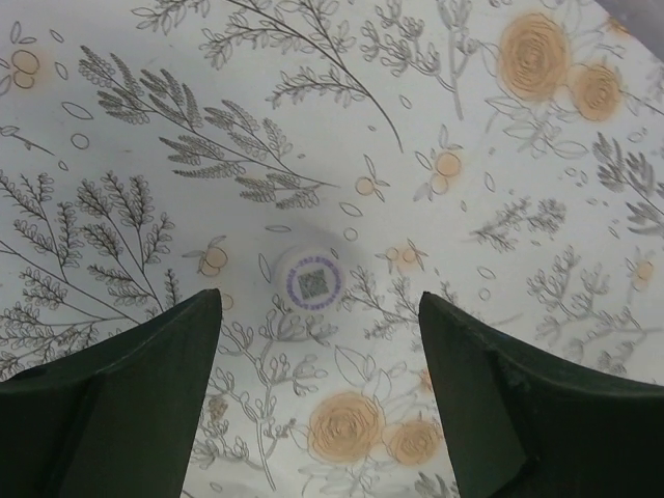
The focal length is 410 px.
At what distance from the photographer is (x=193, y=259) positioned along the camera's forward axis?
0.575 ft

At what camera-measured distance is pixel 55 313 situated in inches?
6.60

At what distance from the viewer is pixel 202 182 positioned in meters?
0.171

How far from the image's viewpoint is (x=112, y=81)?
157 mm

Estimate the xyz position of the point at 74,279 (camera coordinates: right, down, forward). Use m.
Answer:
(-0.103, 0.011, 0.167)

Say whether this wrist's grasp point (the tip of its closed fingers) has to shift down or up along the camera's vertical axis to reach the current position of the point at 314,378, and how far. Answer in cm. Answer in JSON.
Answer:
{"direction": "down", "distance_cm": 4.3}

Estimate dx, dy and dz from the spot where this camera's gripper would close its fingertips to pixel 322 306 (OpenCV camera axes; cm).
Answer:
(0.1, 0.7, 4.2)

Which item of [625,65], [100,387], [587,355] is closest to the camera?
[100,387]

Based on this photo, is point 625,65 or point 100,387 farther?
point 625,65

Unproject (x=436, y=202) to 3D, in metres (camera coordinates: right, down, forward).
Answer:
(0.053, -0.024, 0.194)

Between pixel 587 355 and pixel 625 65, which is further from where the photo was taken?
pixel 587 355

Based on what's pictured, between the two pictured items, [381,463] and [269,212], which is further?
[381,463]

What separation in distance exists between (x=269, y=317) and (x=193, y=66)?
11.1 centimetres

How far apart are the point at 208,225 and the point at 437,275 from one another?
0.111 meters

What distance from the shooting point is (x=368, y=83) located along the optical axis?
0.177 meters

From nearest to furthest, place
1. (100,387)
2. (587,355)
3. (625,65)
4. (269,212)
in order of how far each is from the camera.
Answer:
(100,387) < (269,212) < (625,65) < (587,355)

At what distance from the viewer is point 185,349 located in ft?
0.371

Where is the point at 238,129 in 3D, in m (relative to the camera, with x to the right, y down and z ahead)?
(-0.036, -0.052, 0.170)

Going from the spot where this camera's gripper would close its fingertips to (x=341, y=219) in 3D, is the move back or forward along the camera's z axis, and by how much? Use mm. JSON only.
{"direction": "forward", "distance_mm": 36}

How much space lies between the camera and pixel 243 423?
19.3 cm

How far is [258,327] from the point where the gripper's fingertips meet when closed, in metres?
0.050

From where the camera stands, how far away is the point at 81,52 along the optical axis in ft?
0.503

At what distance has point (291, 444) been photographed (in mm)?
200

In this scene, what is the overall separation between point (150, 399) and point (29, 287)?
10.9cm

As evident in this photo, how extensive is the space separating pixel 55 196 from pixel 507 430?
0.174 meters

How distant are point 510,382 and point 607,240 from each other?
0.186 metres

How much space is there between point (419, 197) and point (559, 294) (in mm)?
99
